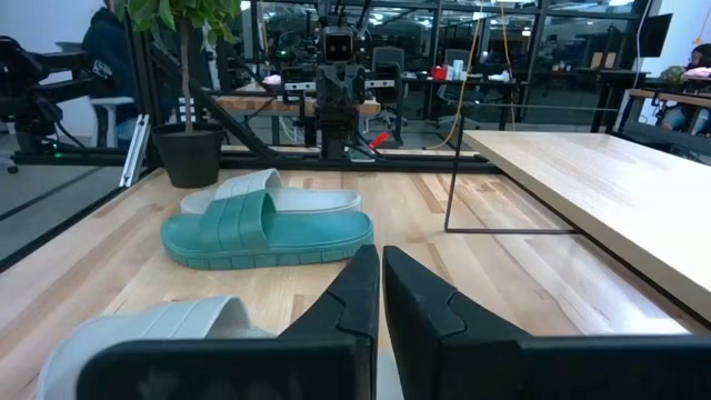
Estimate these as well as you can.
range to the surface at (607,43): 3.730 m
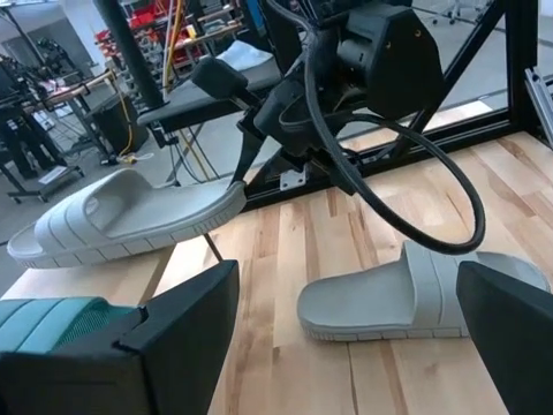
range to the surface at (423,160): 0.641 m
